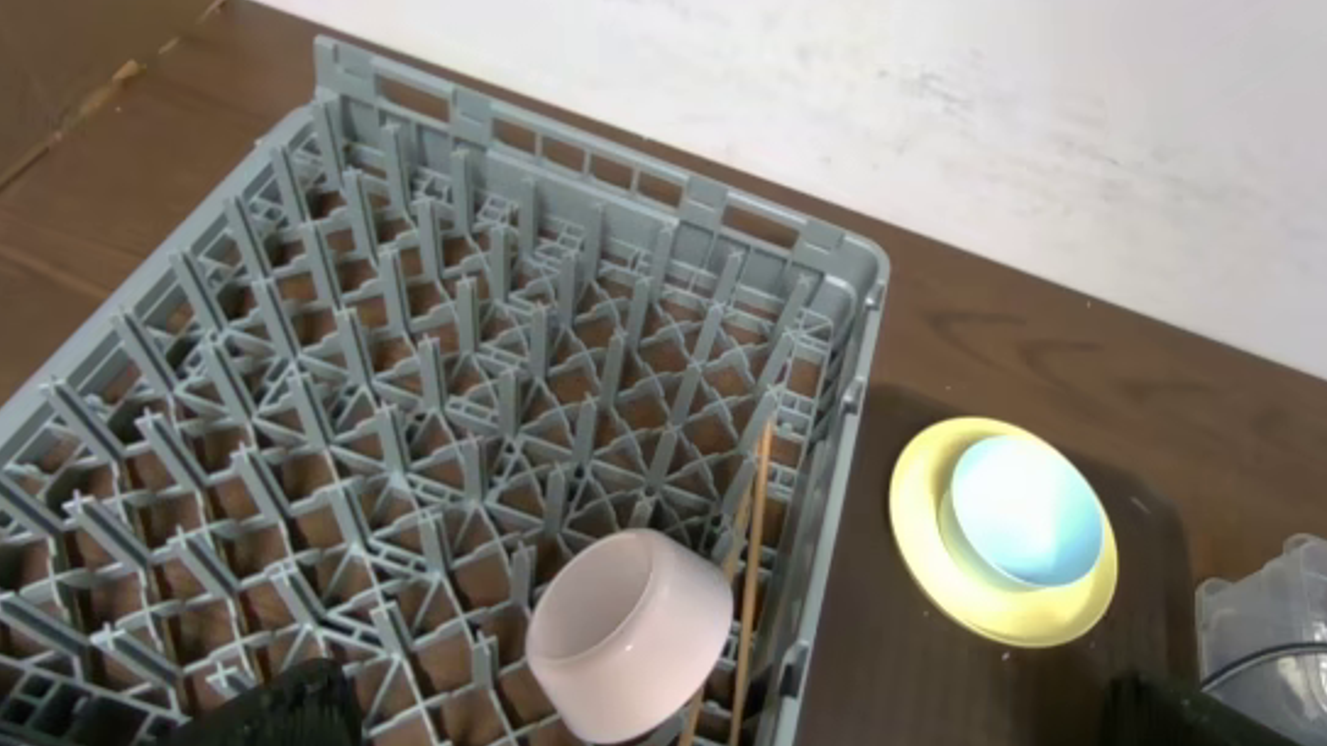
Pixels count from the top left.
**Which is the more distant of the white cup seen at x=629, y=624 and the blue bowl? Answer in JSON.**
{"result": "blue bowl"}

**Planning a pinch grasp on the white cup seen at x=629, y=624: how wide is it? (Unit: m) Round it. Answer in JSON.**
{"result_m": 0.11}

